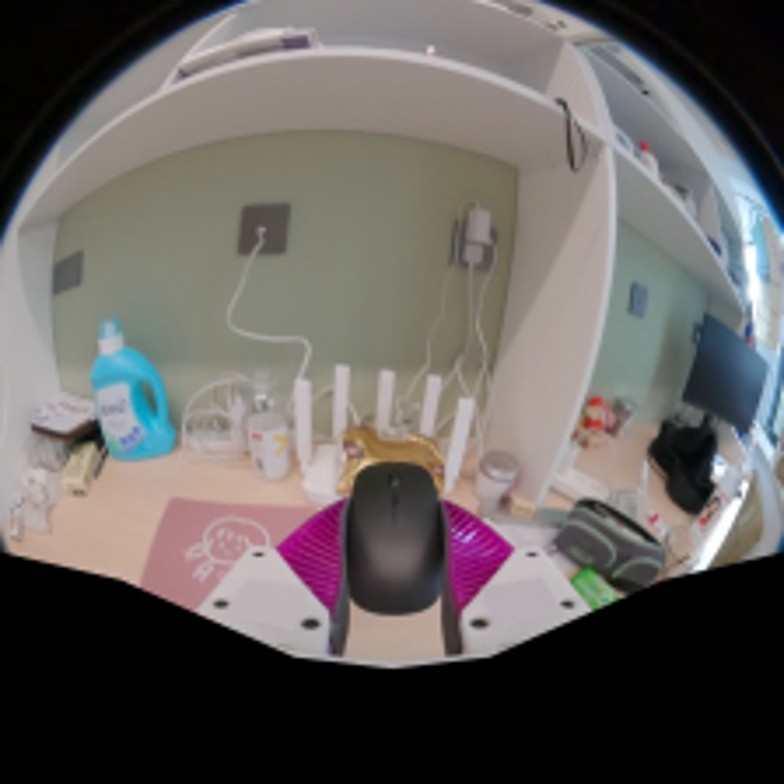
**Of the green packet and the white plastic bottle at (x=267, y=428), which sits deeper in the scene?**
Between the green packet and the white plastic bottle at (x=267, y=428), the greater distance from the camera belongs to the white plastic bottle.

